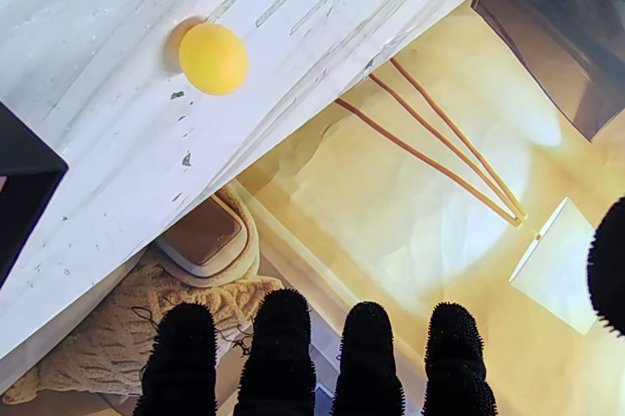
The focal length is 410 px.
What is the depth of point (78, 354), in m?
0.481
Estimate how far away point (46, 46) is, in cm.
17.7
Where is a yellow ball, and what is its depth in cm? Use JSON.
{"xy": [211, 55], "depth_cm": 23.7}
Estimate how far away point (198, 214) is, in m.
0.553
